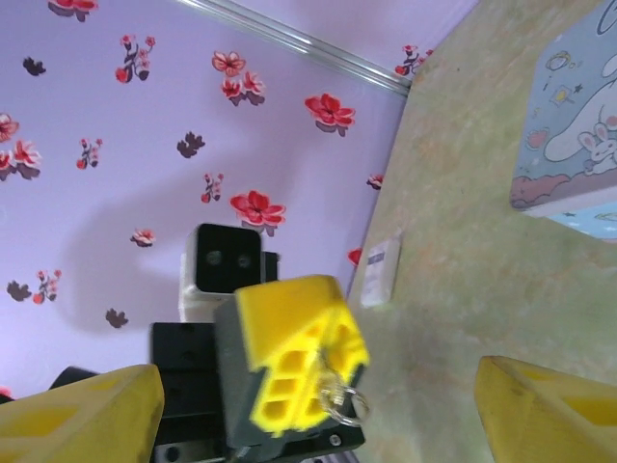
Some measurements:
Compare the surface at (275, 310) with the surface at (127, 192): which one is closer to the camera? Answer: The surface at (275, 310) is closest.
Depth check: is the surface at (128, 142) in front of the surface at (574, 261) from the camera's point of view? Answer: no
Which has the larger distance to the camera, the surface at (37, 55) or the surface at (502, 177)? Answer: My answer is the surface at (37, 55).
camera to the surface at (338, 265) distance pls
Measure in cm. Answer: Approximately 81.5 cm.
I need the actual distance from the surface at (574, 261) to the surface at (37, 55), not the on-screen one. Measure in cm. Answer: Estimated: 94.6 cm.
